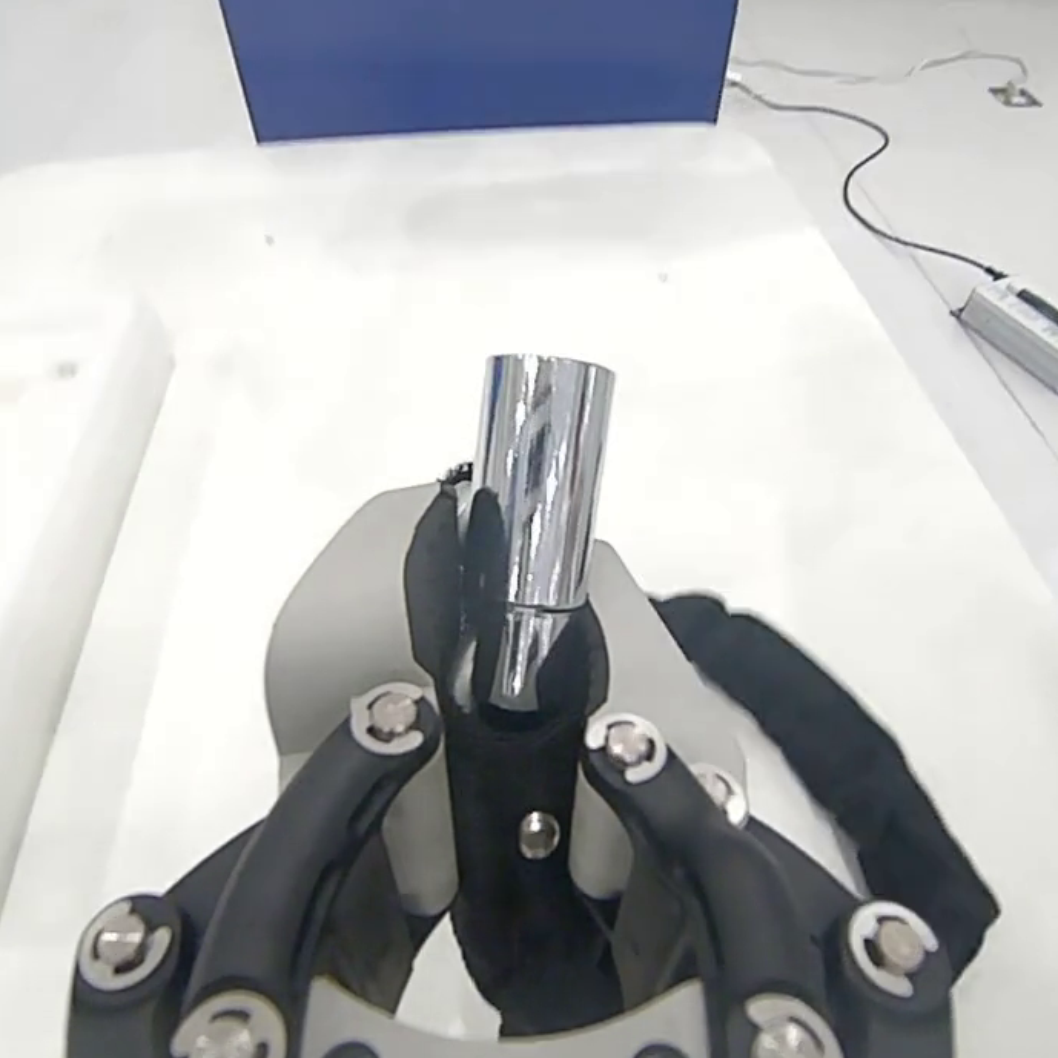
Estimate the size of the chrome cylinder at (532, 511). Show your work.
Physical span ≈ 5.1 cm
Edge pixels: (507, 706), (552, 359)
Span in pixels = √((552 - 507)² + (706 - 359)²) = 350 px
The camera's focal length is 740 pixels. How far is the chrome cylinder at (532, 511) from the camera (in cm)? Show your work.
Depth = focal length × physical span / span in pixels = 740 × 5.1 / 350 = 10.8 cm
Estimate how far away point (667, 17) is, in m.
0.56
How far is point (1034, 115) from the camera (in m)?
1.96
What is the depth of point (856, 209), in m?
1.67
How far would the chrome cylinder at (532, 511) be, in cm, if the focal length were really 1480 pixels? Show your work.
Depth = focal length × physical span / span in pixels = 1480 × 5.1 / 350 = 21.6 cm
